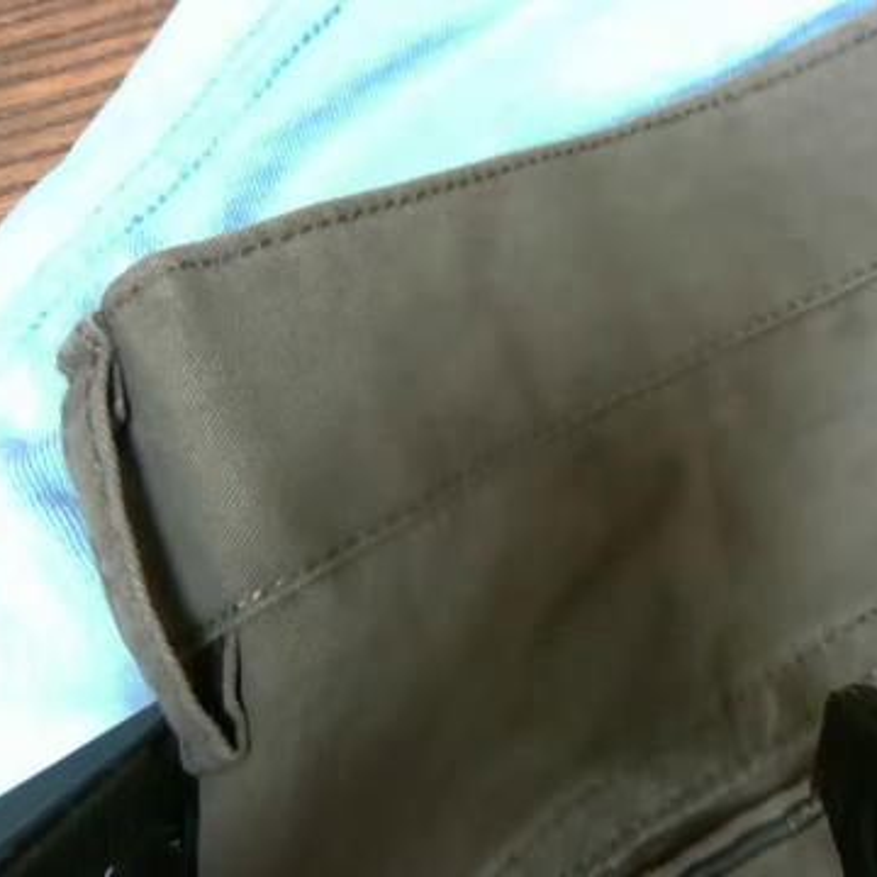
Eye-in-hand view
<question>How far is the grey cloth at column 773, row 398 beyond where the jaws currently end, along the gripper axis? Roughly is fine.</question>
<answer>5 centimetres</answer>
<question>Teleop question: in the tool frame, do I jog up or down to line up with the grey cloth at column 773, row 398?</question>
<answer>up</answer>
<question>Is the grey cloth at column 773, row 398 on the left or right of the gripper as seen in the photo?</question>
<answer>right</answer>
